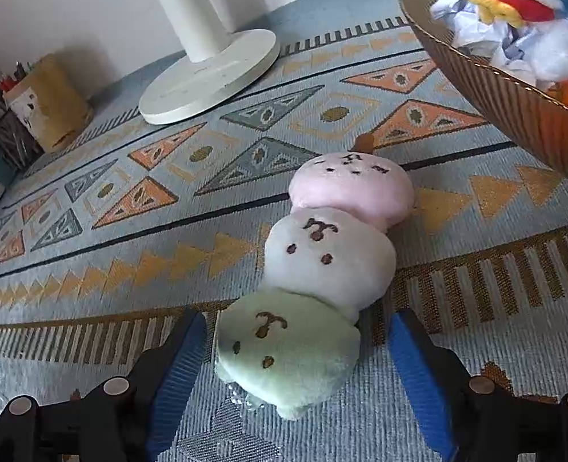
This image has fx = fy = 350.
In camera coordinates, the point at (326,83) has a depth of 24.8 cm.
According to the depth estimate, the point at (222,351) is 11.3 cm from the camera.
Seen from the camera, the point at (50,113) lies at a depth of 37.2 cm.
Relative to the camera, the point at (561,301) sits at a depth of 10.1 cm.
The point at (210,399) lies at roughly 13.3 cm from the camera.
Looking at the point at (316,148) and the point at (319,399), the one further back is the point at (316,148).
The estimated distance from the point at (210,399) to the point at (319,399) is 5.4 cm.
